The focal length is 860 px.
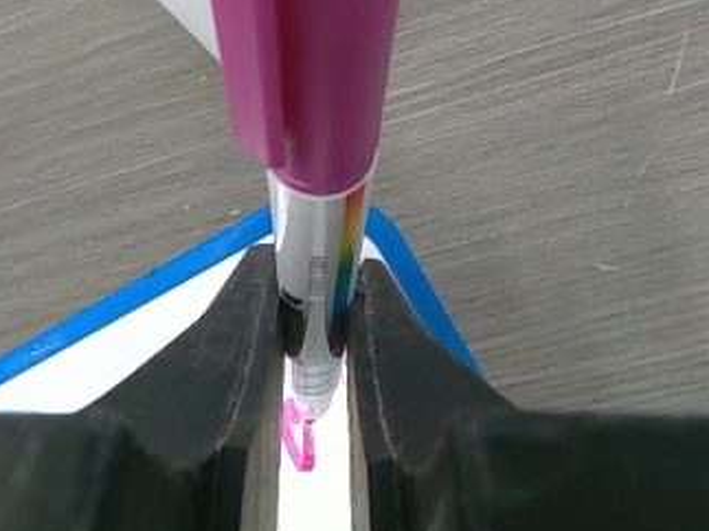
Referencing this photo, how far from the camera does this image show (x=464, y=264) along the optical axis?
1.034ft

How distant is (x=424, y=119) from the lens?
1.086ft

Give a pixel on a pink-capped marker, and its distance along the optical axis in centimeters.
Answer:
(312,20), 5.8 centimeters

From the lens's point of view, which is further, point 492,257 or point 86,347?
point 492,257

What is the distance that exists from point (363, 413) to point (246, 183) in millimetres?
269

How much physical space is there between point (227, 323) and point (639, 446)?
78 millimetres

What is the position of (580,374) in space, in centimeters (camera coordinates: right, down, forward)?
(7.6, 3.6, 29.6)

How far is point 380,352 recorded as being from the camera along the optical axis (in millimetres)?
100

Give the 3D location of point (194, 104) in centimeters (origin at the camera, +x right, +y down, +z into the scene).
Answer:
(-6.9, -6.9, 36.2)

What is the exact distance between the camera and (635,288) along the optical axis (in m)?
0.30

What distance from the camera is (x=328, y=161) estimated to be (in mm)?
77

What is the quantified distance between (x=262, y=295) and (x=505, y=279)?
0.20 metres

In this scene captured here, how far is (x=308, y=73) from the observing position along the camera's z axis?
0.210 ft

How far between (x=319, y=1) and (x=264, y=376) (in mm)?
50

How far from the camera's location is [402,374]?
93 millimetres

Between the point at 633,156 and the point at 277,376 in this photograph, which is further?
the point at 633,156

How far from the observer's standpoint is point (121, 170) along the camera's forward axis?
36.5 cm

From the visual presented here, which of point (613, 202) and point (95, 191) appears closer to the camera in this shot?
point (613, 202)
